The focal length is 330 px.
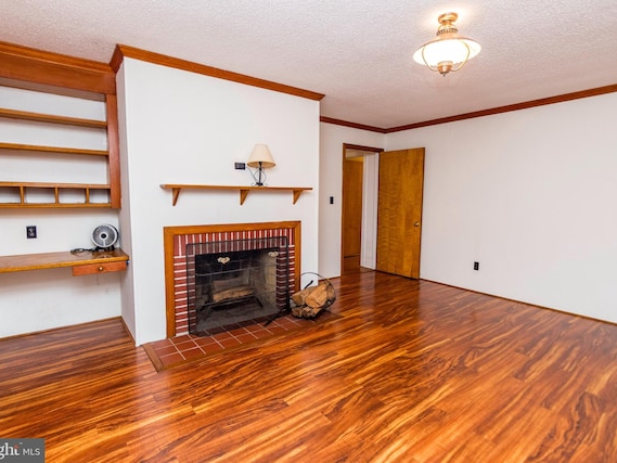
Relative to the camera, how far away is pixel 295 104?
143 inches

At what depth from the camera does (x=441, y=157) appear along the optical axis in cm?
487

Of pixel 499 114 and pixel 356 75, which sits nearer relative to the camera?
pixel 356 75

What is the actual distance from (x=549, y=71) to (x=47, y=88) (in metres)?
4.41

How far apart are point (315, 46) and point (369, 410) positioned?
2.59 meters

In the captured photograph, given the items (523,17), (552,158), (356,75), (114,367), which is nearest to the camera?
(523,17)

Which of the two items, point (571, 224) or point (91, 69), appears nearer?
point (91, 69)

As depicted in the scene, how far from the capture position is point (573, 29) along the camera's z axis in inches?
88.0

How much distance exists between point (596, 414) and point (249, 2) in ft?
10.7

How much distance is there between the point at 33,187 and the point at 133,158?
94 cm

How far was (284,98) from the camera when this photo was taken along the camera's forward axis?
11.6ft

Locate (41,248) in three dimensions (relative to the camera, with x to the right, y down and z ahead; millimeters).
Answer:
(-2410, 156, 3088)

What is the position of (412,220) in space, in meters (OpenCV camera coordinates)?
(1.64, -0.17, 5.20)

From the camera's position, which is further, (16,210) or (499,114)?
(499,114)

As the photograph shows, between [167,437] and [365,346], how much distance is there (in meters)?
1.65

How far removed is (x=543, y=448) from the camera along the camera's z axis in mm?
1738

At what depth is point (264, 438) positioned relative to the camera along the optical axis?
1816mm

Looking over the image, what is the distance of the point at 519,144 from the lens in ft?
13.2

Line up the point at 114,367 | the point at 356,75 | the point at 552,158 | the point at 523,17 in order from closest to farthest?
1. the point at 523,17
2. the point at 114,367
3. the point at 356,75
4. the point at 552,158

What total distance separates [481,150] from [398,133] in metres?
1.47

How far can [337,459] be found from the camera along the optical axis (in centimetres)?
167

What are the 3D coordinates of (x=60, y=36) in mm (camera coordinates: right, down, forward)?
(-1791, -1411, 2462)

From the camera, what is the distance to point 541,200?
3.88m
